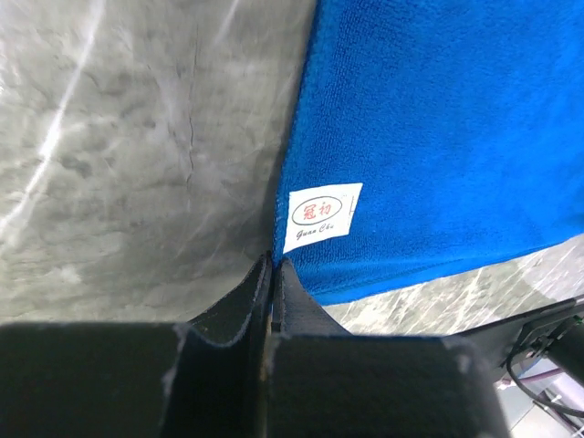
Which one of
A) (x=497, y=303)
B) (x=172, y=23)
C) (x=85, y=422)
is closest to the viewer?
(x=85, y=422)

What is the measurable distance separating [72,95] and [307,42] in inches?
2.81

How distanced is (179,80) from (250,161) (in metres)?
0.037

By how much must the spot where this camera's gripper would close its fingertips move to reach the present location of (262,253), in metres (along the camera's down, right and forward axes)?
(-0.004, -0.007, 0.008)

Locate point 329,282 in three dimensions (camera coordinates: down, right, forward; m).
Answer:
(0.030, 0.019, 0.177)

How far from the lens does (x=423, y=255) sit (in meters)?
0.200

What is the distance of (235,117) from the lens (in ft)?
0.388

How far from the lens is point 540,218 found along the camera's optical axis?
0.250 m

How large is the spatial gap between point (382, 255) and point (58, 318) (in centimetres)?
14.3

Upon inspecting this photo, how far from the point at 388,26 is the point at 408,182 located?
0.233 feet

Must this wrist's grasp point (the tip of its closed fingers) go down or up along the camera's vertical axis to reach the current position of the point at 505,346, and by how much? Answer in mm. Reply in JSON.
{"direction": "down", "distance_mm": 123}

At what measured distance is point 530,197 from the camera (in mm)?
228

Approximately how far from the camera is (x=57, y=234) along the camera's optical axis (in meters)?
0.112

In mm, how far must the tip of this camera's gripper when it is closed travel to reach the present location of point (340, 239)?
35

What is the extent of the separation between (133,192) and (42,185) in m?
0.025

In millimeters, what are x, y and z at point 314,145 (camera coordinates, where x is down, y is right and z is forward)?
(-29, 9, 135)

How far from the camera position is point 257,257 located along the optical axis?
157mm

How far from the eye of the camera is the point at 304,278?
0.167 metres

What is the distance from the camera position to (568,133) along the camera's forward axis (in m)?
0.206

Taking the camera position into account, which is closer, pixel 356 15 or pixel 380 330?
pixel 356 15

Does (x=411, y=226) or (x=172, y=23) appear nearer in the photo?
(x=172, y=23)

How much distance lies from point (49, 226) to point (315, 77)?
0.321 feet

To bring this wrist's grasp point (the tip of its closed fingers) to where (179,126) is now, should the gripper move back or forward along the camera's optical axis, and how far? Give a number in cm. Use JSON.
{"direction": "back", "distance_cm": 3.8}

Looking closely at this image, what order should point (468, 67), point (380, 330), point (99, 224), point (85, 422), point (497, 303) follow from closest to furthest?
point (85, 422), point (99, 224), point (468, 67), point (380, 330), point (497, 303)

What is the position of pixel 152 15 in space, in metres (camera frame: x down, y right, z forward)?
(-0.054, -0.036, 0.093)

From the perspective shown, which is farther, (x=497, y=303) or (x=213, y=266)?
(x=497, y=303)

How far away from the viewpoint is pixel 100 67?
9.4 centimetres
